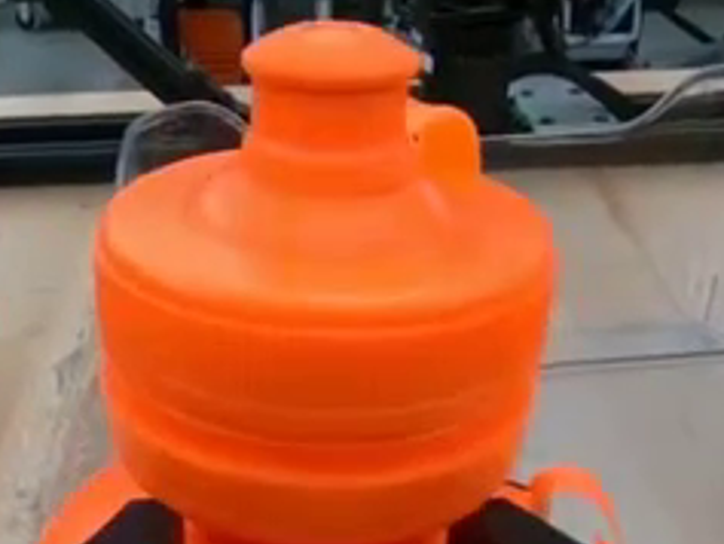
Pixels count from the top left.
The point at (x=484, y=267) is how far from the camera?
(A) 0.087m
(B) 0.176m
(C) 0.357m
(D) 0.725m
(A) 0.087m
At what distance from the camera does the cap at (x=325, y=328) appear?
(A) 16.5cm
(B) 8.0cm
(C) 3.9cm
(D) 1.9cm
(B) 8.0cm
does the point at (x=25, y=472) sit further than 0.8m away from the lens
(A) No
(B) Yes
(A) No
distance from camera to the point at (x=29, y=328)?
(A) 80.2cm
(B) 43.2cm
(B) 43.2cm
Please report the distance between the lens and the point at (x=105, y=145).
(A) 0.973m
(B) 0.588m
(B) 0.588m
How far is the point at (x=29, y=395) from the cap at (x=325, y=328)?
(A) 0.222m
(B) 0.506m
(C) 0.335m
(C) 0.335m
